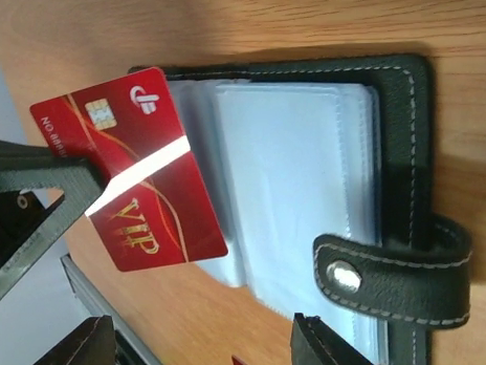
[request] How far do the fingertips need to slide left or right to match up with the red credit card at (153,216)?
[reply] Left 2.1 cm.
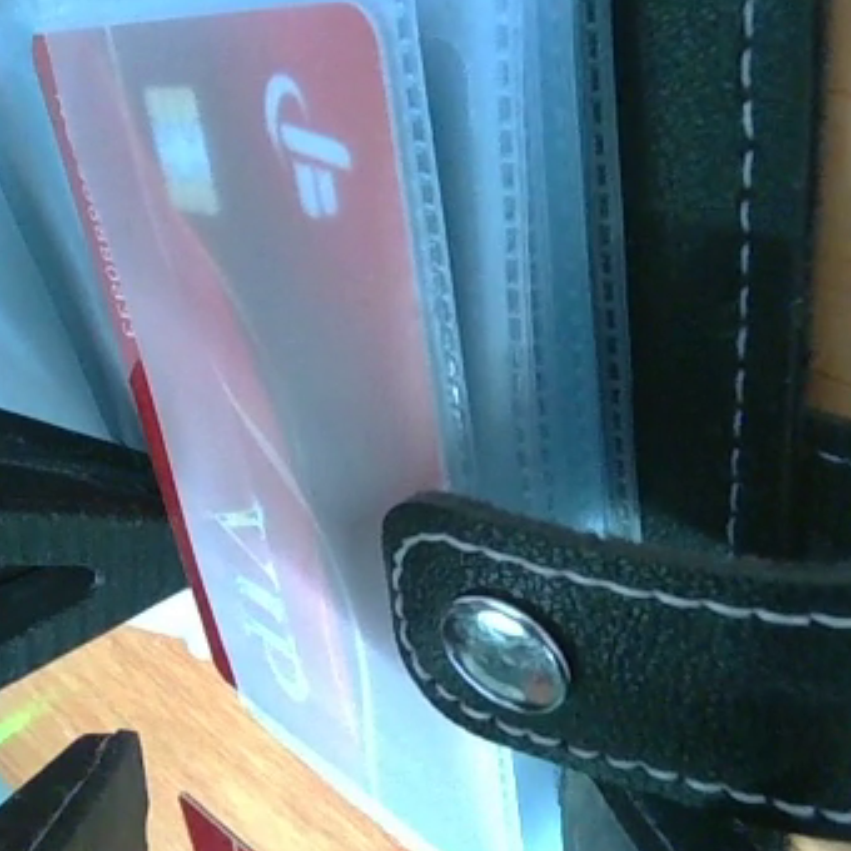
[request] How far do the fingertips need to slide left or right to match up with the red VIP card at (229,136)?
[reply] Left 1.0 cm.
